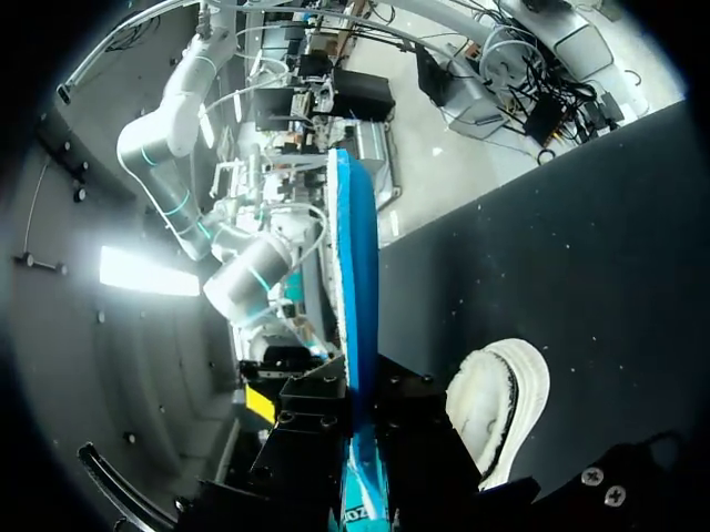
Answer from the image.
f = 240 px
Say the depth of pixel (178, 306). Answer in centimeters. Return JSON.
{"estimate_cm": 313.5}
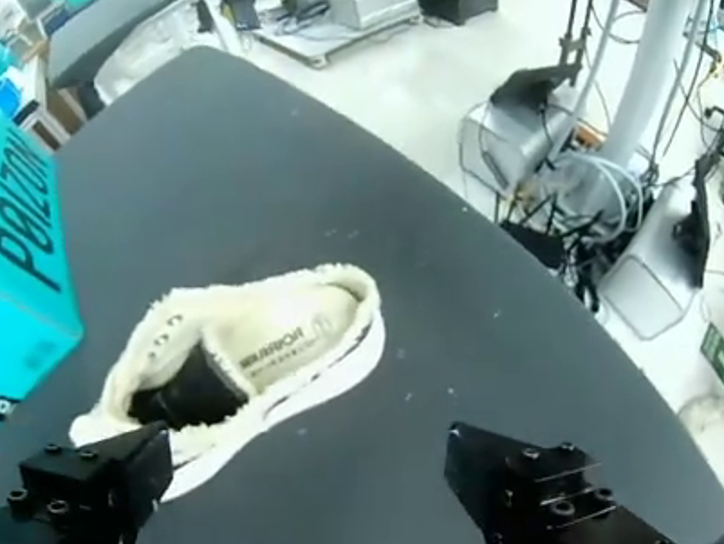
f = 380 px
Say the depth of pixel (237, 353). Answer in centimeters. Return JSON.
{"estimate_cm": 26.4}
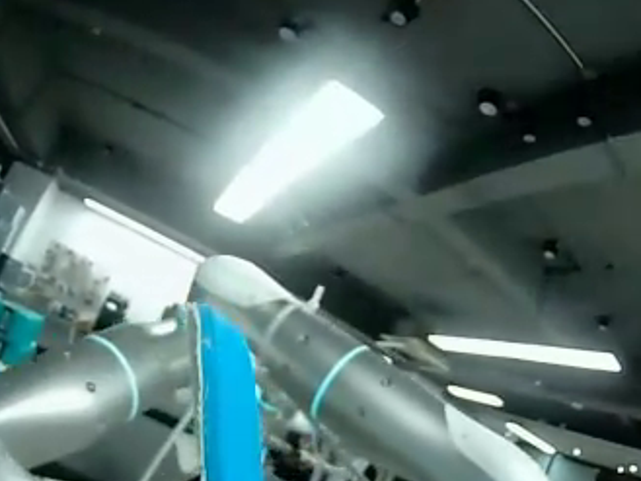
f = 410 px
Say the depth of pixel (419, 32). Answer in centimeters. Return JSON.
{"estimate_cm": 194.9}
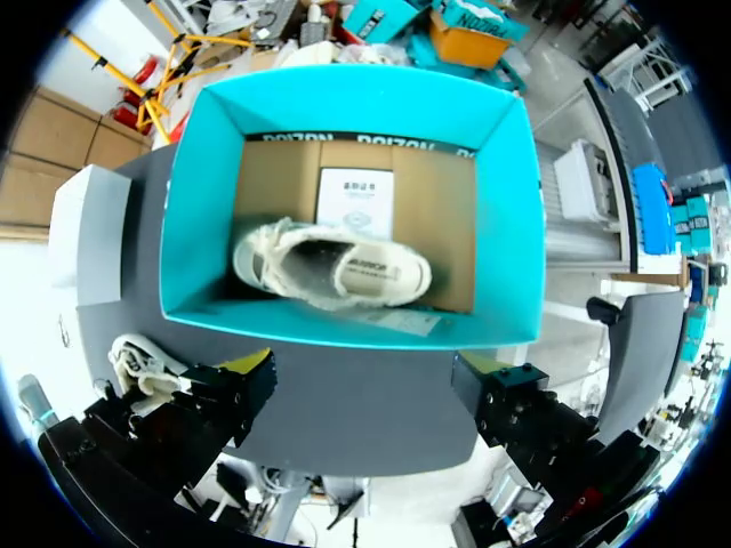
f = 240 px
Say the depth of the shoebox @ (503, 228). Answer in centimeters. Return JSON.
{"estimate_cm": 27.4}
